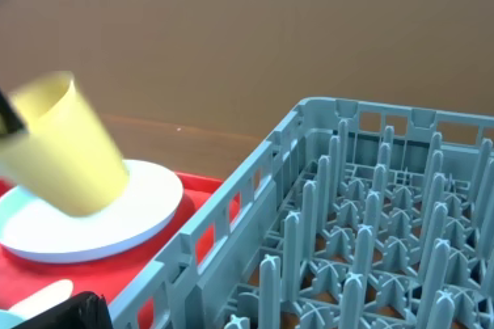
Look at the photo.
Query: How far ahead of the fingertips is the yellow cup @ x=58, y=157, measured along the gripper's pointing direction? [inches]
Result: 6.9
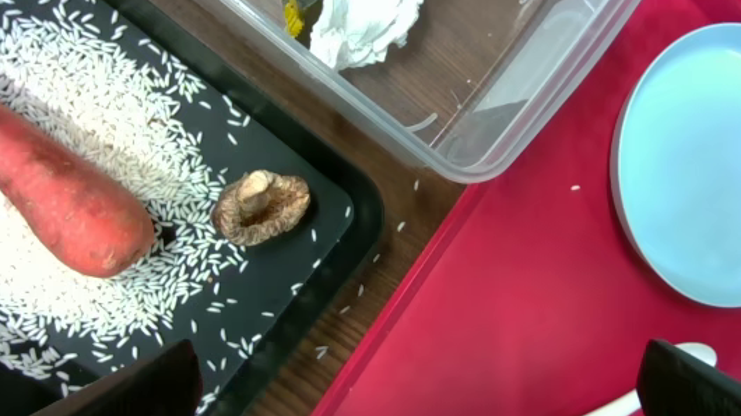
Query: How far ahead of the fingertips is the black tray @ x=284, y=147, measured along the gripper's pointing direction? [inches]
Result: 6.3
